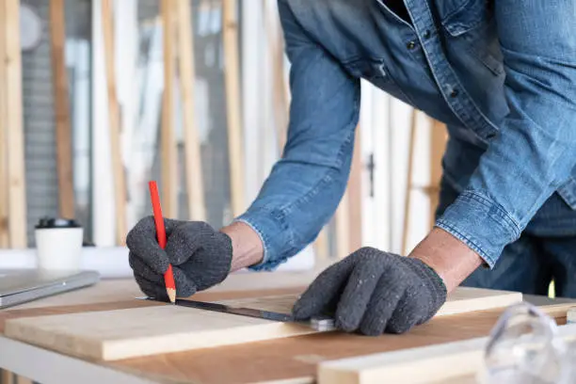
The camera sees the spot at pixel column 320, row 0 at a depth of 209 centimeters.
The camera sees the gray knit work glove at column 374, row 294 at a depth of 144 centimeters.
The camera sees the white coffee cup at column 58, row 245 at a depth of 221 centimeters.
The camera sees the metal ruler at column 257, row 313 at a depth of 155 centimeters.
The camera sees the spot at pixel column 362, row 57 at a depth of 211 centimeters.
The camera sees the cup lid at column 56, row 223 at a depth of 222 centimeters.
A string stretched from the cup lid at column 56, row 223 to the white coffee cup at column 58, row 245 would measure 4 centimeters.
